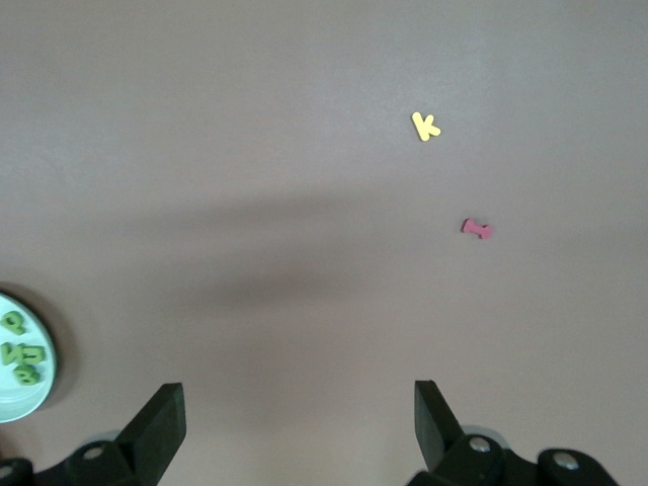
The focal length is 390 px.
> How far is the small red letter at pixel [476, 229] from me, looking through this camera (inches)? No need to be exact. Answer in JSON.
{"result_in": 18}
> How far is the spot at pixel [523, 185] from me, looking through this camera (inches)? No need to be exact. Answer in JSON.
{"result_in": 18}
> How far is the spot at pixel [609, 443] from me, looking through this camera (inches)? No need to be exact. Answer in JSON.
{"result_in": 21}
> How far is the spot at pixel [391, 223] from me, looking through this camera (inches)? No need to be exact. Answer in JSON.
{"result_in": 19}
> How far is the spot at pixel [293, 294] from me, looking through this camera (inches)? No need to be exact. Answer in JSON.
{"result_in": 20}
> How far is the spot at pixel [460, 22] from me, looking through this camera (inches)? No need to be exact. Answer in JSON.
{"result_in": 16}
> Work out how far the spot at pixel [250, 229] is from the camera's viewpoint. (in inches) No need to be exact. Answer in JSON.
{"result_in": 19}
